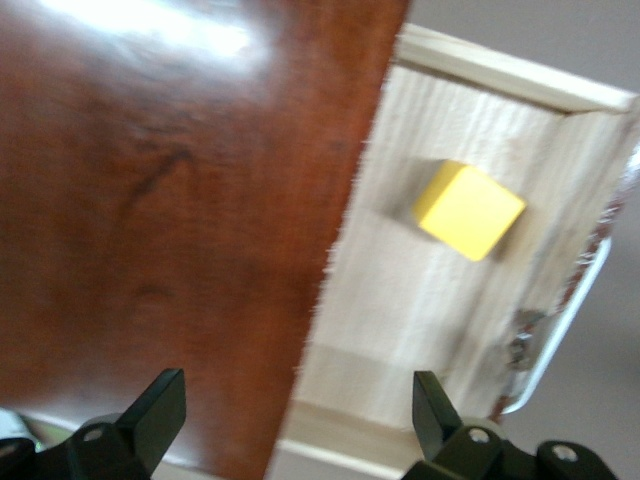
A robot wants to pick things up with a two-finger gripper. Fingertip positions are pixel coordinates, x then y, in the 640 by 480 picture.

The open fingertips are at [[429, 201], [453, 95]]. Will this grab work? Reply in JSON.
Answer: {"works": false, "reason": "finger_hits_object"}

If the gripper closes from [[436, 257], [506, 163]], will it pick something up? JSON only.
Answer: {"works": true}

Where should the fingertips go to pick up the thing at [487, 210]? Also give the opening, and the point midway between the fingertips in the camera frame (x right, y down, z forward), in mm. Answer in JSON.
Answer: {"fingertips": [[427, 242], [491, 163]], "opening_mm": 72, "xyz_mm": [99, -29, 283]}

